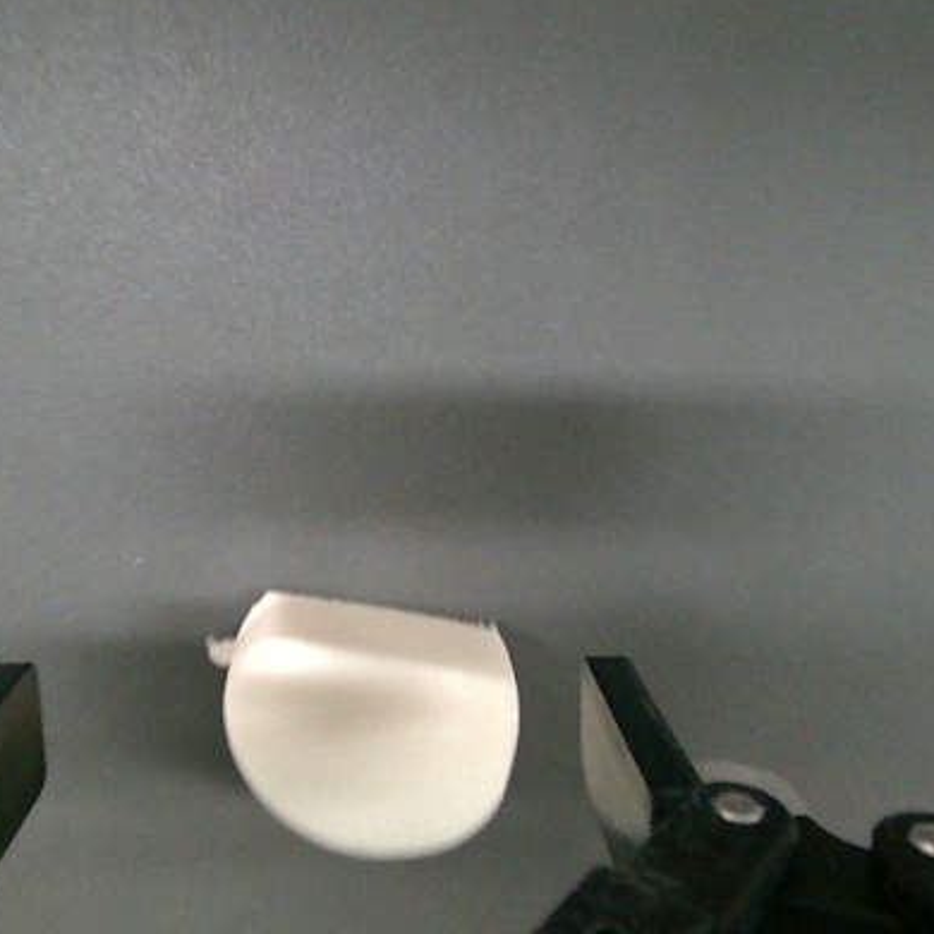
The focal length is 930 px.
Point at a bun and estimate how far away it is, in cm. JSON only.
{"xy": [372, 722], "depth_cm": 19.0}
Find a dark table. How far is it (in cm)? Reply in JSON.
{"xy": [319, 144], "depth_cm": 20.2}
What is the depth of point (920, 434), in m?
0.21
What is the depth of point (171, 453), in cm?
20.6
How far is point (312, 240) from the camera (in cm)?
20.4
